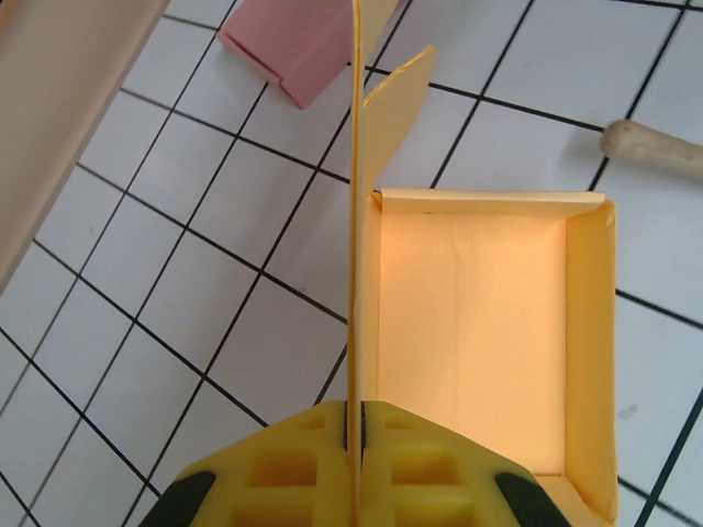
**Question:** how far away is the pink folded box at (294, 46) from the camera in this shot
Use centimetres. Number only.
**Answer:** 35.9

**Question:** Report the depth value at the spot at pixel (267, 407). Use centimetres. Number only.
**Answer:** 33.5

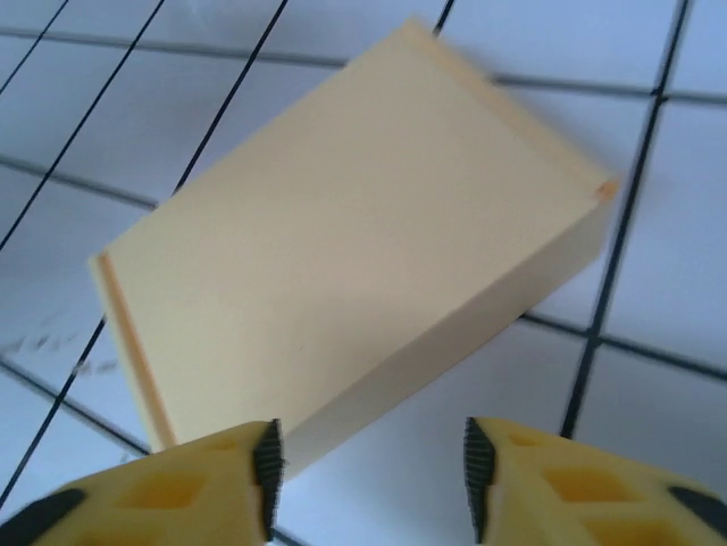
**Question:** how far away is the spot at pixel (299, 501) from the camera in this shot
Use centimetres. Number only.
**Answer:** 15.5

**Question:** Report the depth value at the yellow box at (341, 263). Use centimetres. Number only.
**Answer:** 13.9

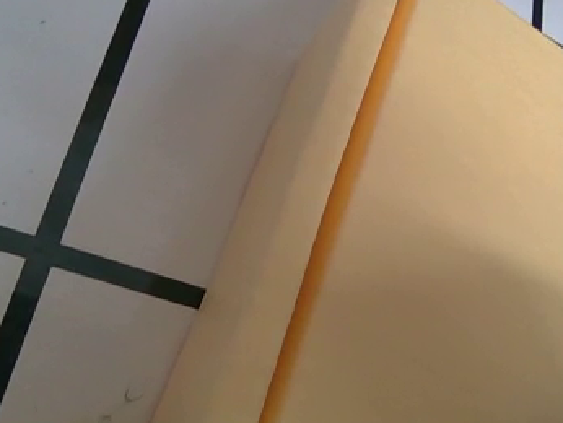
**Question:** how far away is the box at (529, 308) from the camera in this shot
Use centimetres. Number only.
**Answer:** 9.3

**Question:** Report the depth value at the spot at pixel (161, 116). Use centimetres. Number only.
**Answer:** 12.3

